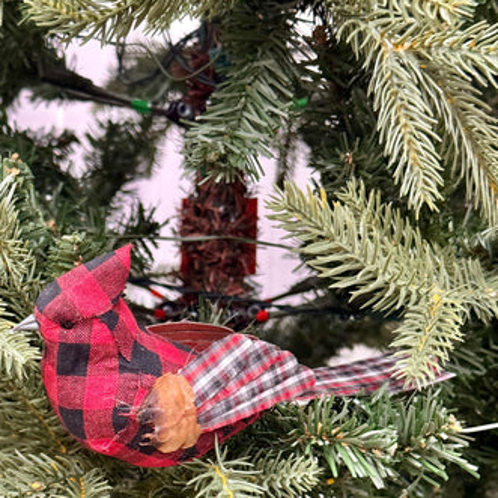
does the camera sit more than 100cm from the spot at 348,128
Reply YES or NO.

NO

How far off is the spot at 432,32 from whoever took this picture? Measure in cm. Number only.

46.9

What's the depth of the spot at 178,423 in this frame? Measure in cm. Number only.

47.0

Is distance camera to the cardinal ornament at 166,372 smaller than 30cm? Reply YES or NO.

NO

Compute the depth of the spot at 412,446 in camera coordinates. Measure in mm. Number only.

480

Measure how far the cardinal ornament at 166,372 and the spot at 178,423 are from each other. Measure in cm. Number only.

2.6

